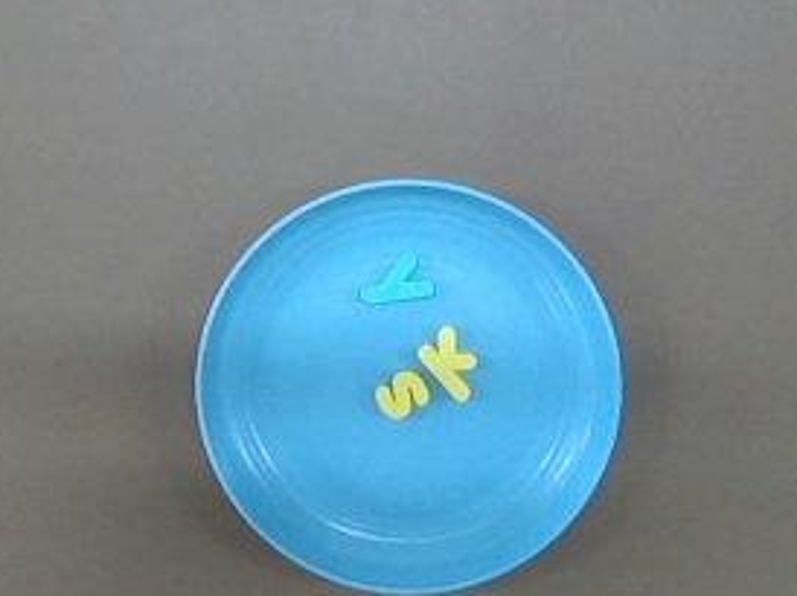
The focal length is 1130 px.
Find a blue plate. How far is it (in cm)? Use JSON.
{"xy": [411, 361], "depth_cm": 54.1}
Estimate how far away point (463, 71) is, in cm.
53.4
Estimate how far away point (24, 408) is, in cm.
55.7
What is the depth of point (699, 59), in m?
0.53
